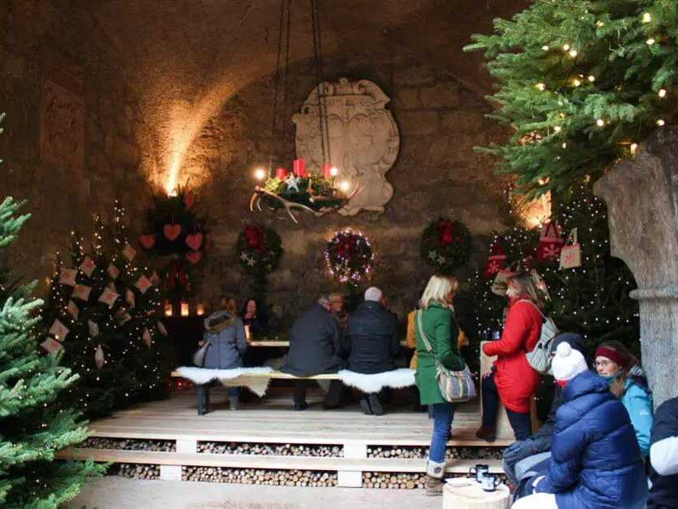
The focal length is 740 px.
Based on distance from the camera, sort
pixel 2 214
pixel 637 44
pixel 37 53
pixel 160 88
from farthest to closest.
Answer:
pixel 160 88, pixel 37 53, pixel 2 214, pixel 637 44

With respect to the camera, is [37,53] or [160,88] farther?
[160,88]

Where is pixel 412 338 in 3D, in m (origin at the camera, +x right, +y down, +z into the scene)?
(0.66, 0.76, 6.64)

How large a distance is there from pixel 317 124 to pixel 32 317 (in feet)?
15.5

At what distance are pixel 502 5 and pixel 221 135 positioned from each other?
13.9ft

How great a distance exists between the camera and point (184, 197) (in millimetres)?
9109

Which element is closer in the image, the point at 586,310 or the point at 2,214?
the point at 2,214

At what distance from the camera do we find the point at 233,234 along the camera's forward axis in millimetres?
9457

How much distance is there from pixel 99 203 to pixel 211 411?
2.39 meters

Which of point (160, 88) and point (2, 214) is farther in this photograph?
point (160, 88)

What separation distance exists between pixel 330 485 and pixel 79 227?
11.4ft

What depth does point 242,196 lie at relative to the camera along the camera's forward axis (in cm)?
947

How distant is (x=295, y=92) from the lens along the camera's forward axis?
31.2 ft

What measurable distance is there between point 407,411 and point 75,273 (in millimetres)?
3254

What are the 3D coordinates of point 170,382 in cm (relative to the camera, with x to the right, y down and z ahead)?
(-190, 145, 830)

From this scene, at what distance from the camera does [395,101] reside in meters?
9.29

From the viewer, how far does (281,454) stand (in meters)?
5.60

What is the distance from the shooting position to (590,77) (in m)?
3.32

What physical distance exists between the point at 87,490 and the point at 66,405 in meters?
1.12

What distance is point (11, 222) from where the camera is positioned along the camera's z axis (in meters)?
3.71

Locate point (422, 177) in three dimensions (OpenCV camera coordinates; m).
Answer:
(1.03, -0.96, 9.20)

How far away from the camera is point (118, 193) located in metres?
7.86

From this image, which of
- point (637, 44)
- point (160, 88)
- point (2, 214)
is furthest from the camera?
point (160, 88)
